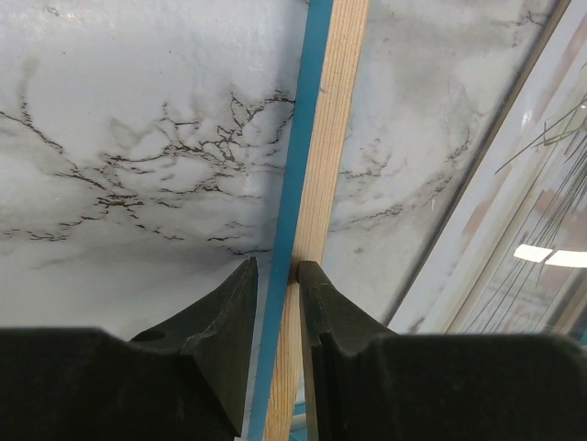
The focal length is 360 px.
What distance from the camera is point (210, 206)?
0.146m

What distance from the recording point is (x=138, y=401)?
0.046 meters

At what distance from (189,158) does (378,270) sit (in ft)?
0.388

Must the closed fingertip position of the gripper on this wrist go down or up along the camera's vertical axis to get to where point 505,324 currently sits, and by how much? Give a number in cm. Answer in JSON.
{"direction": "down", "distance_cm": 5.8}

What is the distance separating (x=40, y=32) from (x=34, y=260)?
7.4 cm

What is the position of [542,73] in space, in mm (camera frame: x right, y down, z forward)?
(133, -82, 192)

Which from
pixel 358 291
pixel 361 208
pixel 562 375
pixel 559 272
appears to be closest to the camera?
pixel 562 375

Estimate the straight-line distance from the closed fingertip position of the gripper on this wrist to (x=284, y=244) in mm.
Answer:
11

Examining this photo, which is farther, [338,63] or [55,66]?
[338,63]

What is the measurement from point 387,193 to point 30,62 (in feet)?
0.492

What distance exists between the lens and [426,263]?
0.686 ft

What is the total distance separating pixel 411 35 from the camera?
15.5cm

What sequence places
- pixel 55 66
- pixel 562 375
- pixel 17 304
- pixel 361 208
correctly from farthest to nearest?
pixel 361 208 > pixel 17 304 > pixel 55 66 > pixel 562 375

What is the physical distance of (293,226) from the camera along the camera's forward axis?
0.475 feet

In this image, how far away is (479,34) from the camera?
17.0 cm

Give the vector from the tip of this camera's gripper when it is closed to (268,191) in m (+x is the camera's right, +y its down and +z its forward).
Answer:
(-0.005, -0.033, 0.005)

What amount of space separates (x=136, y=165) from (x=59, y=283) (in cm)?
5.3

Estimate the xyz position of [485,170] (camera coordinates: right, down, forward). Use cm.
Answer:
(10.7, -3.1, 20.1)

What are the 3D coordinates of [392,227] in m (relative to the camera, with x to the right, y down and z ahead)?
(0.051, 0.001, 0.192)

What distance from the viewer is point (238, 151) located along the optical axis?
0.142 meters

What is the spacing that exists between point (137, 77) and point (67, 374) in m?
0.112

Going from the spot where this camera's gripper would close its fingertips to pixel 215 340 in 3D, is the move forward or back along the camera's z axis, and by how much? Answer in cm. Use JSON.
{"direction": "back", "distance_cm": 7.4}

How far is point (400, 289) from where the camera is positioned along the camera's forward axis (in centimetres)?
21.2

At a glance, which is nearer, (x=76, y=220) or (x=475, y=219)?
(x=76, y=220)

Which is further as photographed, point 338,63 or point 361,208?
point 361,208

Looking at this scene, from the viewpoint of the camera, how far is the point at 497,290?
0.822 feet

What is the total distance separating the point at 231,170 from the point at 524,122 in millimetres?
168
